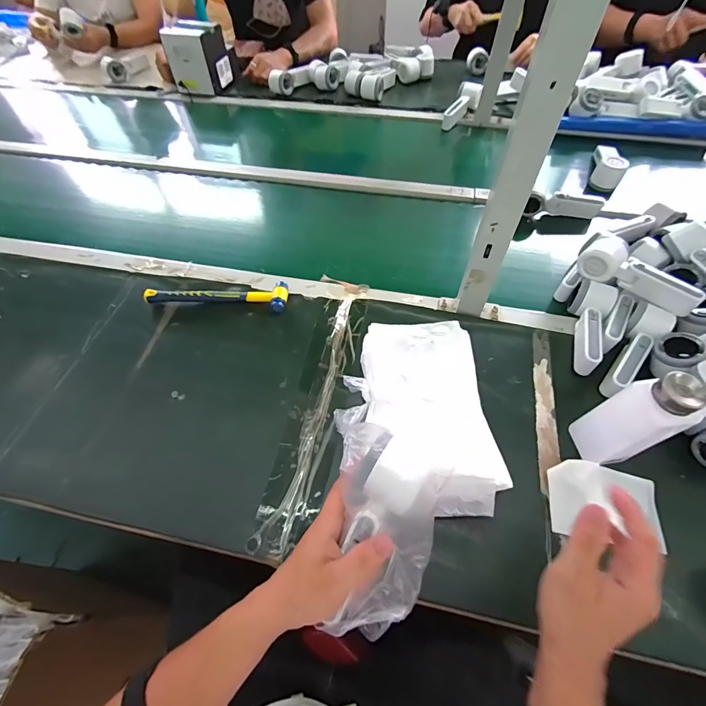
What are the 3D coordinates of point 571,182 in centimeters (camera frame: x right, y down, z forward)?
(62.6, -48.7, 104.6)

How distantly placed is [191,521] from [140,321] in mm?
356

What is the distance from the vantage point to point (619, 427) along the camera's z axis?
0.423m

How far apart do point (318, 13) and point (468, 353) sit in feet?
4.470

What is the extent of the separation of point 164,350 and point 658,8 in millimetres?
1695

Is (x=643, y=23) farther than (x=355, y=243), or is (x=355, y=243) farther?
(x=643, y=23)

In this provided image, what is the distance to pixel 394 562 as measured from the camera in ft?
1.044

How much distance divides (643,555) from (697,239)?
57.4 cm

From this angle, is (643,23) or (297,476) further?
(643,23)

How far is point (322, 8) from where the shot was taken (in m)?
1.207

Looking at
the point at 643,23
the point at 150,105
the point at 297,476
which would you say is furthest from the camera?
the point at 150,105

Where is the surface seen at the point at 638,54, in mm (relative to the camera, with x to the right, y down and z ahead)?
(725, -758, 928)

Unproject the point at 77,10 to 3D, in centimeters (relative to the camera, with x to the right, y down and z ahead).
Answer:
(-101.0, -125.6, 133.9)

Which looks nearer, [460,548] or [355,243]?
[460,548]

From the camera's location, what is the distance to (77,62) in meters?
1.286

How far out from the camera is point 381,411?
0.470 meters

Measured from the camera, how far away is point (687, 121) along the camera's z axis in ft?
2.817

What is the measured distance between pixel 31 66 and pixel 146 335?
1.515 meters

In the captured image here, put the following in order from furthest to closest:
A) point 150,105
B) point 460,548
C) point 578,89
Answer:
point 150,105 → point 578,89 → point 460,548

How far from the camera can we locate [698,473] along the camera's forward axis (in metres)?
0.476

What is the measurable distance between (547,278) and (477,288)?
228 millimetres

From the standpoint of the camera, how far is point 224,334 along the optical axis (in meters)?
0.608

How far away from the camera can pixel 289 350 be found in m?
0.587
